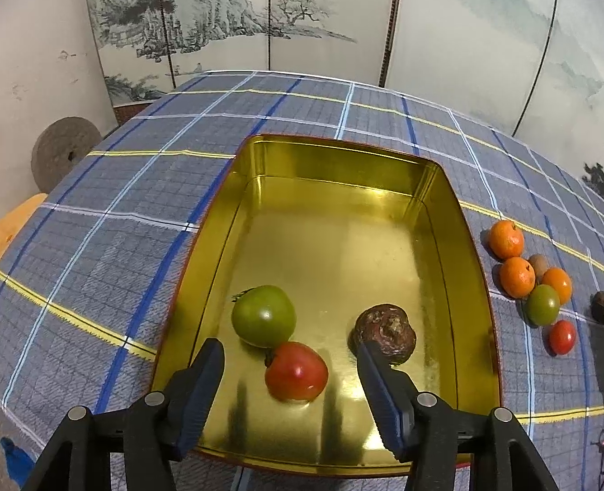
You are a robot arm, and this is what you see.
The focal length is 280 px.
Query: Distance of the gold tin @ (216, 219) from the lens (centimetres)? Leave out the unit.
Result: 18
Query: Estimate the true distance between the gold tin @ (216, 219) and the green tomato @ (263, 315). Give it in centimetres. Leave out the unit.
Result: 8
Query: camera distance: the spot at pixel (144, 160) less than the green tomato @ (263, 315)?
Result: No.
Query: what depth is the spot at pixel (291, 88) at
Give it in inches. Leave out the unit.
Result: 18
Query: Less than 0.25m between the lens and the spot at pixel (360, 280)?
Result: Yes.
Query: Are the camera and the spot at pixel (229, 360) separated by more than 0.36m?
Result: No.
